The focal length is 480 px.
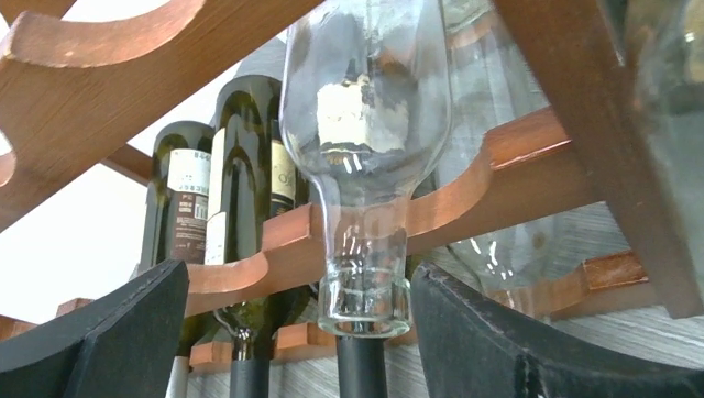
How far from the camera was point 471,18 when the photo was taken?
35.3 cm

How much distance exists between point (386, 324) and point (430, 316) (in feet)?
0.074

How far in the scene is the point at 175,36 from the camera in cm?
10.1

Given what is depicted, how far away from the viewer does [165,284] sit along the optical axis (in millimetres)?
125

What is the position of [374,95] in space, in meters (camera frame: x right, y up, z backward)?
(0.007, 0.033, -0.154)

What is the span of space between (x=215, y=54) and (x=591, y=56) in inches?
3.11

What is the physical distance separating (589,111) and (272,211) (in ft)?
0.882

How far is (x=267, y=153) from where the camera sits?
37.8cm

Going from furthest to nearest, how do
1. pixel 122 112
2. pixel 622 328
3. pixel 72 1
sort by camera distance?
pixel 72 1
pixel 622 328
pixel 122 112

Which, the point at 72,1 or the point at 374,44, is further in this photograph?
the point at 72,1

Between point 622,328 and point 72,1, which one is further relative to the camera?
point 72,1

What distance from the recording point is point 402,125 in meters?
0.156

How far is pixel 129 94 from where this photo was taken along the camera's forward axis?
0.115 m

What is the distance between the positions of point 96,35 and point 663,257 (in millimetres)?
195

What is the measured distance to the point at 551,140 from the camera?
0.136m

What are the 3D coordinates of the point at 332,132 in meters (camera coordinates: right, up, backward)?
(-0.006, 0.021, -0.152)

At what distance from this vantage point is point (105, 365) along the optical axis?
0.086m

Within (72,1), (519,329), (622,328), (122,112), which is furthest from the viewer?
(72,1)

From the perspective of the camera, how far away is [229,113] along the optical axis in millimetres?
400

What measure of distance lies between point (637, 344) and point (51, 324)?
0.815 ft

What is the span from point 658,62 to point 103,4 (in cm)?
66.0

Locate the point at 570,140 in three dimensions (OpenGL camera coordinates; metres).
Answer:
(0.054, 0.014, -0.124)
